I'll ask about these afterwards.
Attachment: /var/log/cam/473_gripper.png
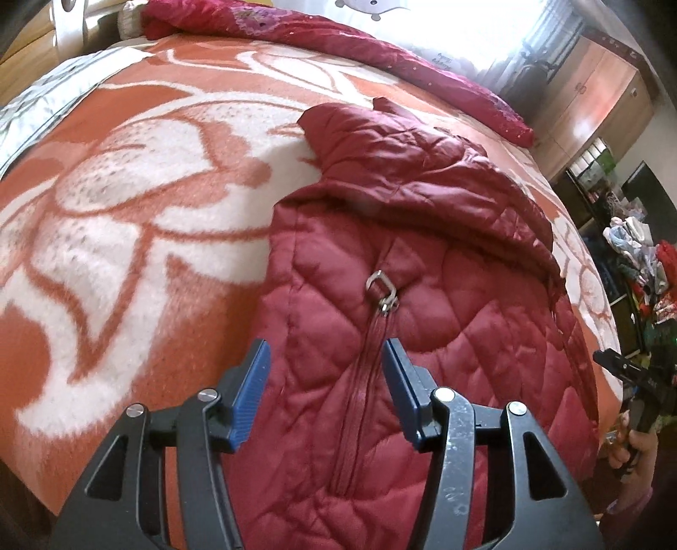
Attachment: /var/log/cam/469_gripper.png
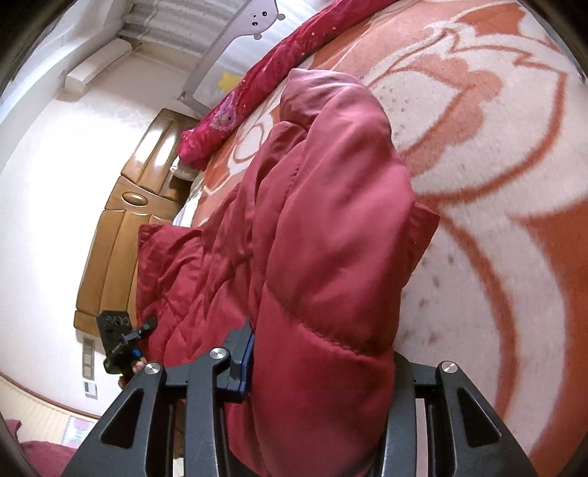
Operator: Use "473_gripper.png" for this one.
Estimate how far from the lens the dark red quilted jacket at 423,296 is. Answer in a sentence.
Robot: The dark red quilted jacket at 423,296 has a depth from the camera of 19.2 cm.
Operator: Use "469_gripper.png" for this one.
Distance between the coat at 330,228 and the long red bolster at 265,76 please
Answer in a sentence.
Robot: Between the coat at 330,228 and the long red bolster at 265,76, the distance is 100.0 cm.
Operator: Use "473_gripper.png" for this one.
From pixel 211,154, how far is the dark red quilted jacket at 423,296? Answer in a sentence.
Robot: The distance of pixel 211,154 from the dark red quilted jacket at 423,296 is about 27.5 cm.
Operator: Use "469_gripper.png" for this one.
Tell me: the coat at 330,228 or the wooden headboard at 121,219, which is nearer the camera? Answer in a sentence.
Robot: Looking at the coat at 330,228 and the wooden headboard at 121,219, what sits nearer the lens is the coat.
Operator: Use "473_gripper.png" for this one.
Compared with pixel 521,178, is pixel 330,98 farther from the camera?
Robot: No.
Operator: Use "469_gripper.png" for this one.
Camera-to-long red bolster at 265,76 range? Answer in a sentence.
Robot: The long red bolster at 265,76 sits 73.8 cm from the camera.
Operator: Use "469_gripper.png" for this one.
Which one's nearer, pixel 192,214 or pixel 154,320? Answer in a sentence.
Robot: Of pixel 192,214 and pixel 154,320, nearest the camera position is pixel 154,320.
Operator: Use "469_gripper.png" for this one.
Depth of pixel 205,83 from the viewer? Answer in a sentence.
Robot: Pixel 205,83 appears at a camera distance of 124.9 cm.
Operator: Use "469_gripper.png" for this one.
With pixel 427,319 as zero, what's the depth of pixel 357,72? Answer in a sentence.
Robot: Pixel 357,72 is farther from the camera than pixel 427,319 by 19.2 cm.
